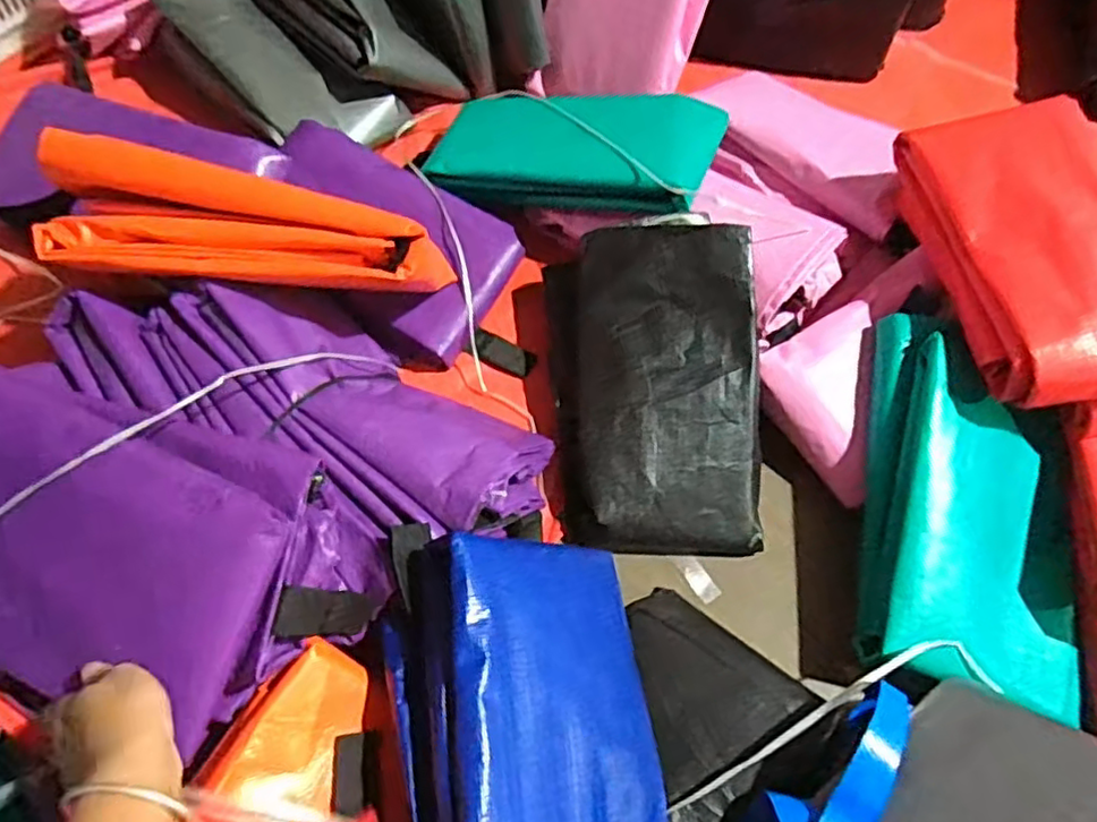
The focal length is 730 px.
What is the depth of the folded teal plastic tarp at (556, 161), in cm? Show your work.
Endpoints: (428, 155), (716, 153)
Physical size ≈ 32.8 cm
Size in pixels = √((716 - 428)² + (155 - 153)²) = 288 px
Depth = focal length × physical size / size in pixels = 730 × 32.8 / 288 = 83.1 cm
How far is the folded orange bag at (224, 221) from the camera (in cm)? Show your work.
Endpoints: (48, 221), (453, 283)
Physical size ≈ 33.5 cm
Size in pixels = √((453 - 48)² + (283 - 221)²) = 410 px
Depth = focal length × physical size / size in pixels = 730 × 33.5 / 410 = 59.6 cm
